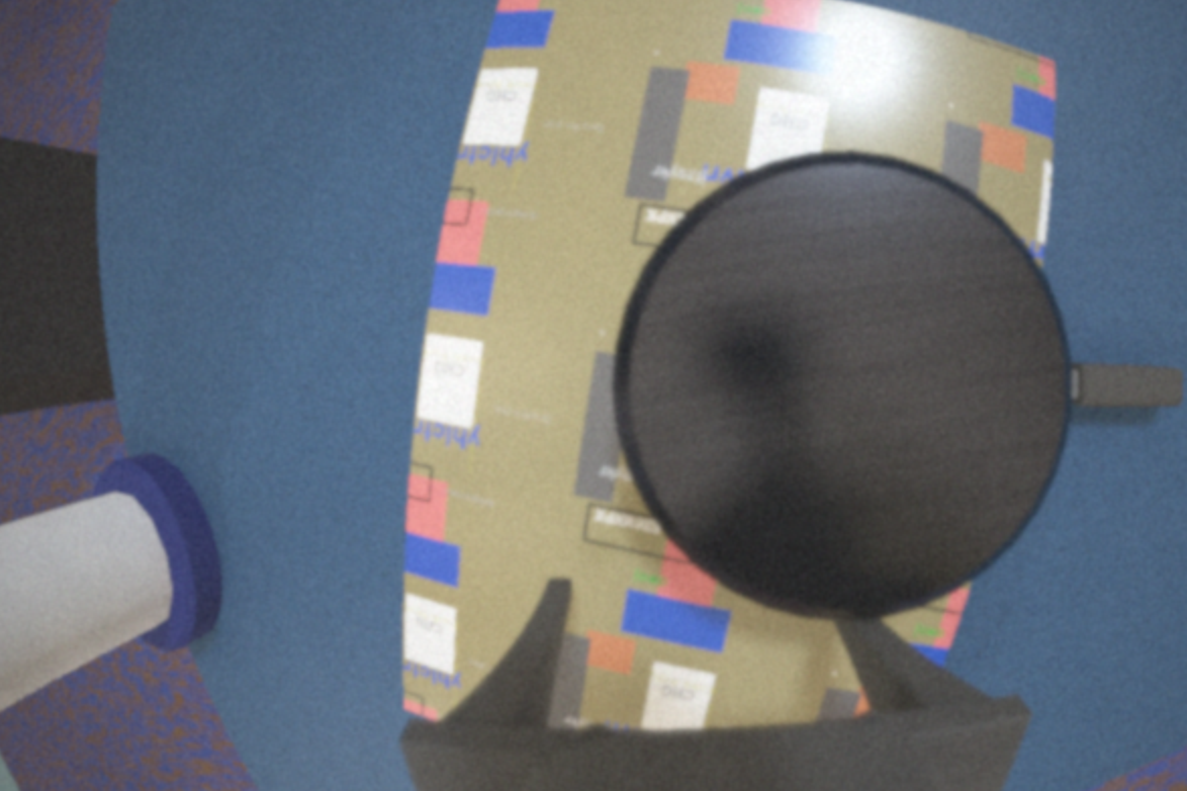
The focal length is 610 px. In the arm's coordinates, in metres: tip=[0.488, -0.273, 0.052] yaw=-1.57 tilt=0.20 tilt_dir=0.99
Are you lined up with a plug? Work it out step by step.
Plug: pixel (1127, 385)
Spot straight below the gripper: (699, 576)
Offset right in the picture ~ 0.122 m
Offset up in the picture ~ 0.049 m
Picture right, in the arm's axes = (cos(yaw), sin(yaw)) = (cos(-1.57), sin(-1.57)) = (0.001, -1.000)
Picture up, in the arm's axes = (-sin(yaw), cos(yaw)) = (1.000, 0.001)
Move = offset right * picture right + offset up * picture up = 0.122 * (0.001, -1.000) + 0.049 * (1.000, 0.001) = (0.049, -0.122) m
New position = tip + move = (0.488, -0.273) + (0.049, -0.122) = (0.537, -0.395) m
Distance to move = sqrt(0.049**2 + (-0.122)**2) = 0.131 m
Lined up (within 0.02 m)? 0.131 >= 0.02, so no
